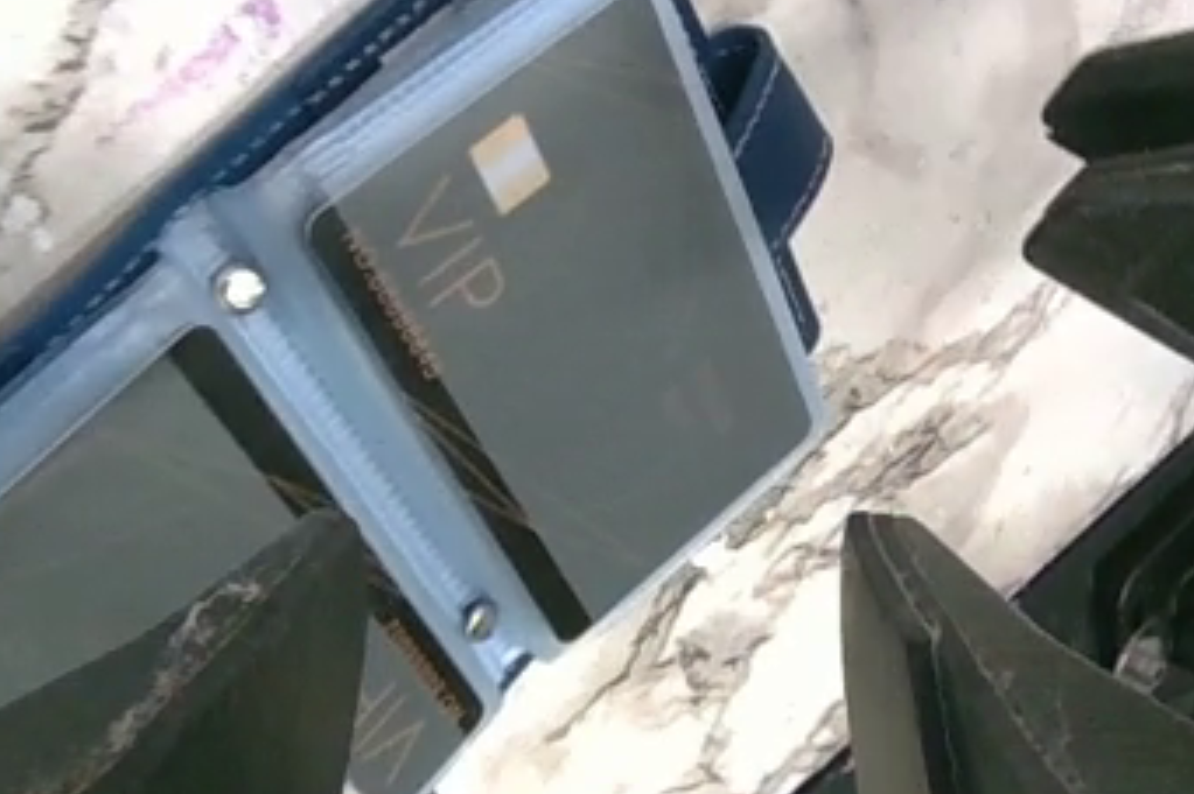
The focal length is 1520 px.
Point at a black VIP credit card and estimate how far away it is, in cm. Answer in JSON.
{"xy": [540, 264], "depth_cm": 19.9}
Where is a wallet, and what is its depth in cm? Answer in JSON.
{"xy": [435, 320], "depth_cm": 19.3}
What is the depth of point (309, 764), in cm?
12.3
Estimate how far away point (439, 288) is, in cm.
19.1
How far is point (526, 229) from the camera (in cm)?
19.6
